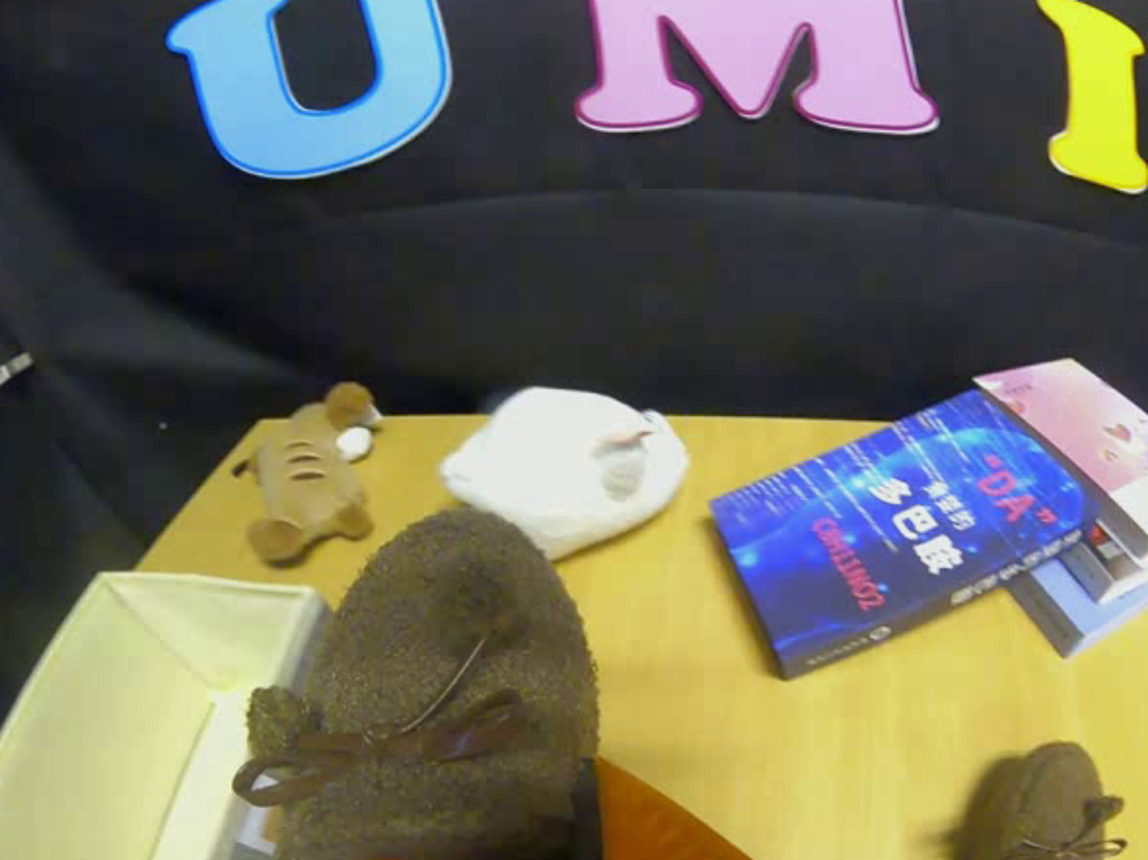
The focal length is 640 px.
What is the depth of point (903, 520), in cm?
40.9
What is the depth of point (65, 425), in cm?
78.0
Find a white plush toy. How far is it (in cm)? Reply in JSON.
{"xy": [569, 465], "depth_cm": 46.3}
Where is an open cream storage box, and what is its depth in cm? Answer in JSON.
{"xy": [121, 757], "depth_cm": 32.9}
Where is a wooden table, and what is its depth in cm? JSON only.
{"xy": [824, 718], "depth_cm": 37.1}
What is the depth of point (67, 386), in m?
0.761
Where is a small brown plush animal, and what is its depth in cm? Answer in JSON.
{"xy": [306, 485], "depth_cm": 57.7}
